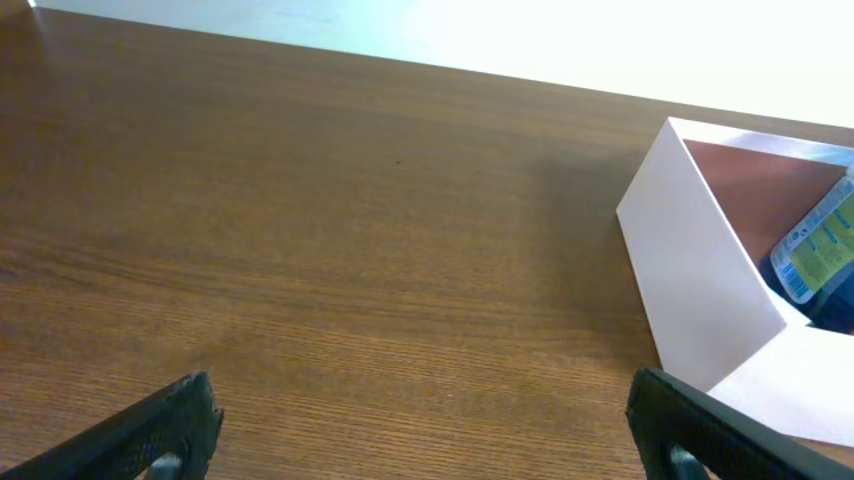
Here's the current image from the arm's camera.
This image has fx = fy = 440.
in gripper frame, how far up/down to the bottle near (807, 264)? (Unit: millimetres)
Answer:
76 millimetres down.
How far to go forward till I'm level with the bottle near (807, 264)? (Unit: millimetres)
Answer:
194 millimetres.
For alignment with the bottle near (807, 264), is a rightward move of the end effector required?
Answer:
Yes.
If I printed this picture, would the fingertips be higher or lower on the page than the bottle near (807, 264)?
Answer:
Lower.
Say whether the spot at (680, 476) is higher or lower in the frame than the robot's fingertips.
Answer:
Lower.
